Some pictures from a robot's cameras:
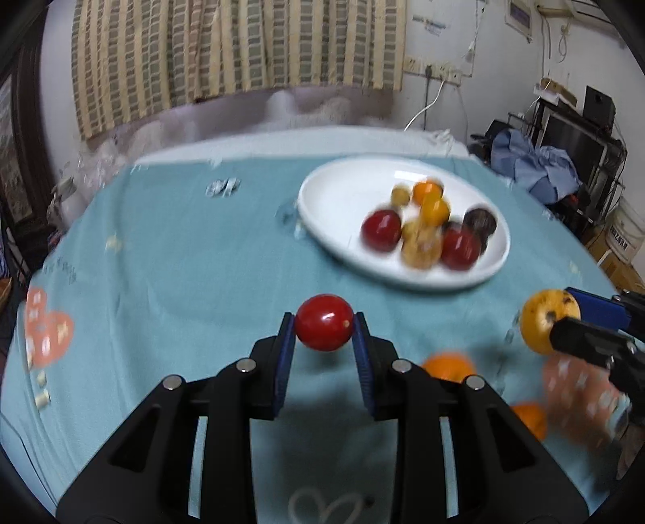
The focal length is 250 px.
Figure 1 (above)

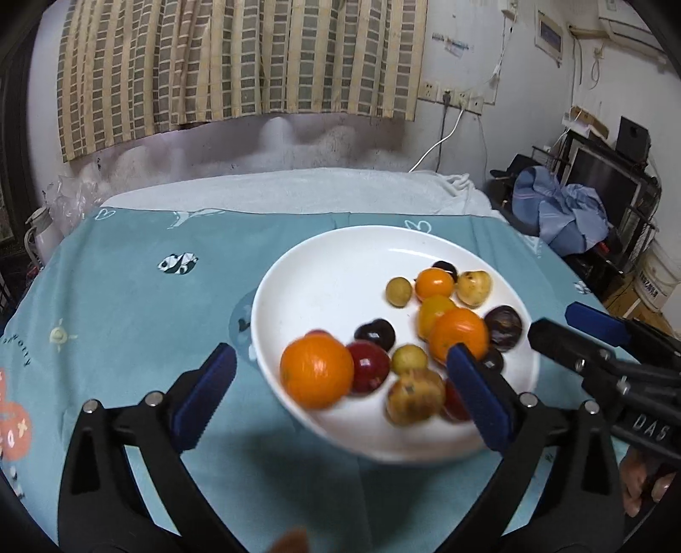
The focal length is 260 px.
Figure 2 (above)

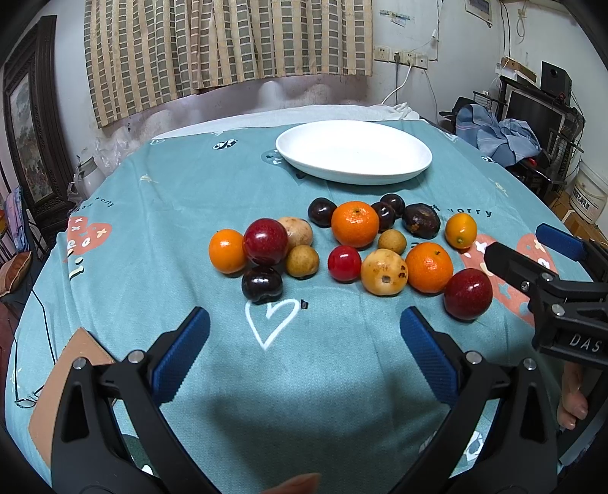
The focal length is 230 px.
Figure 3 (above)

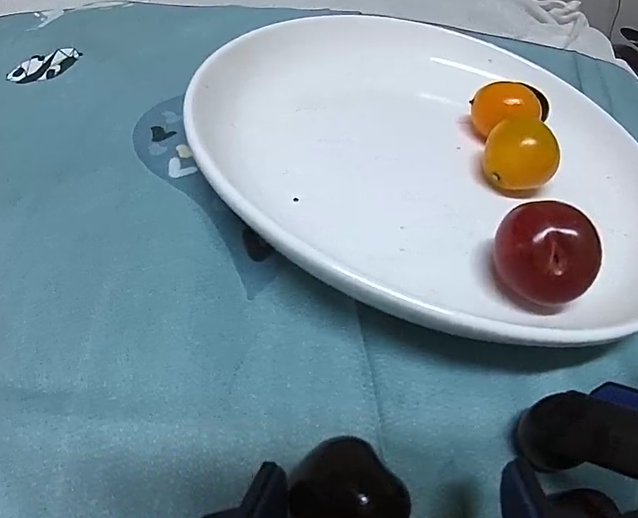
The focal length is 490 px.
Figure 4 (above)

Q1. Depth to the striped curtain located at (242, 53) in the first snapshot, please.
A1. 60.7 cm from the camera.

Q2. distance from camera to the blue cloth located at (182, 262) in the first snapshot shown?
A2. Somewhere near 22.8 cm.

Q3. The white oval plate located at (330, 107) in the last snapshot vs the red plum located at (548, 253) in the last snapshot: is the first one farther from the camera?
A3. Yes

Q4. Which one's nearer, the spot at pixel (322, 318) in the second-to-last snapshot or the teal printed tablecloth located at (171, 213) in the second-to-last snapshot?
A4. The spot at pixel (322, 318) in the second-to-last snapshot, I think.

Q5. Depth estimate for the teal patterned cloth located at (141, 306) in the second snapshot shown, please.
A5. It's 21.6 cm away.

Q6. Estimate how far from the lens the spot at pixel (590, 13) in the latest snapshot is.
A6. Depth: 98.9 cm.

